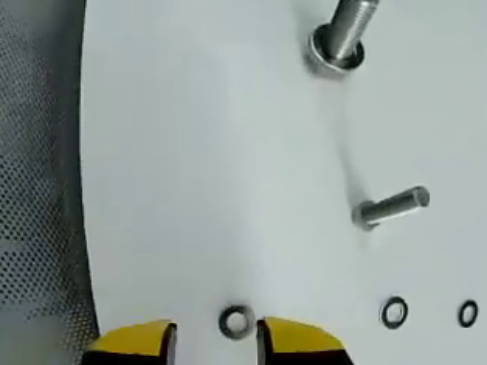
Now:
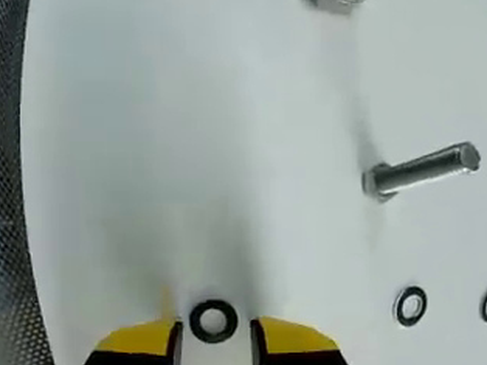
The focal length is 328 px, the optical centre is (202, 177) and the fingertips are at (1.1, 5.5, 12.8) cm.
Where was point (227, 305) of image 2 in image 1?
[246, 309]
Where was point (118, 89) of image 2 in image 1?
[151, 138]
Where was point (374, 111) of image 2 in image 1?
[361, 159]
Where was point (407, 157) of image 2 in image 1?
[385, 195]
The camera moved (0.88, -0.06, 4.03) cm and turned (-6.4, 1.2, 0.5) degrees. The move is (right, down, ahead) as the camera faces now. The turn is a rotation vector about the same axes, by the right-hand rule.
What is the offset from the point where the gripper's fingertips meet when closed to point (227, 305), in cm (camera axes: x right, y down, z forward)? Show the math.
In image 1: (246, 309)
Lens distortion: too large to triangulate
Depth by eye ≈ 12.7 cm
Right of the camera ≈ 1.1 cm
Down from the camera ≈ 5.3 cm
Offset = (right, down, depth) - fingertips = (1.1, 5.3, 12.7) - (1.1, 5.5, 12.8) = (0.0, -0.2, -0.1) cm
If I closed now, would that point be between the fingertips? yes
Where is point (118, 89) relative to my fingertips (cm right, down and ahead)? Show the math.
In image 1: (151, 138)
Lens distortion: too large to triangulate
Depth by eye ≈ 14.2 cm
Right of the camera ≈ -3.8 cm
Down from the camera ≈ -4.0 cm
Offset = (right, down, depth) - fingertips = (-3.8, -4.0, 14.2) - (1.1, 5.5, 12.8) = (-4.9, -9.5, 1.4) cm
If I closed now, would that point be between the fingertips? no
